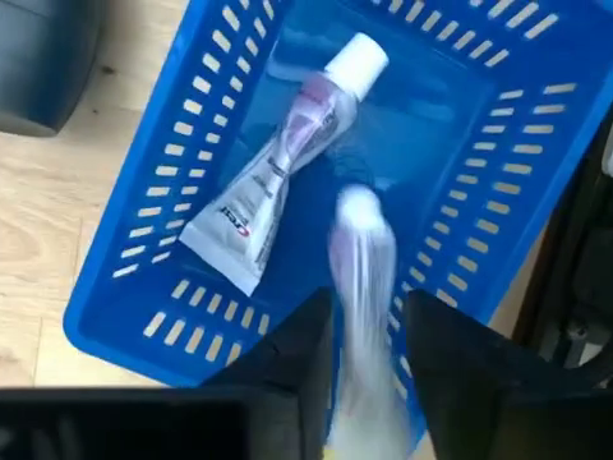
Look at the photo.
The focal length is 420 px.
[request] How much farther from the camera is the spot at (97,201) than the spot at (67,72) in metres? Answer in JSON.
[reply] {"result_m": 0.024}
[request] How much farther from the camera is the spot at (32,265) than the blue basket at (146,230) in metres? Answer in JSON.
[reply] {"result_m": 0.033}
[request] How much farther from the camera is the spot at (86,224) than the spot at (129,201) in metres? Answer in JSON.
[reply] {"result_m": 0.051}
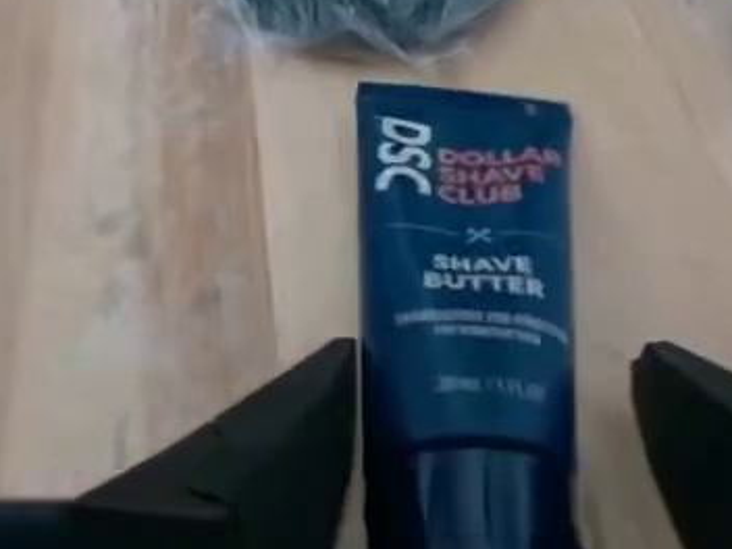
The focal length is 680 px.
[request] How much farther from the camera is the spot at (53,177) than the dark-blue tube at (462,340) in metres? Answer in JSON.
[reply] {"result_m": 0.041}
[request] How much farther from the camera is the spot at (61,63) than the spot at (73,348) in metres? Answer in JSON.
[reply] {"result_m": 0.035}
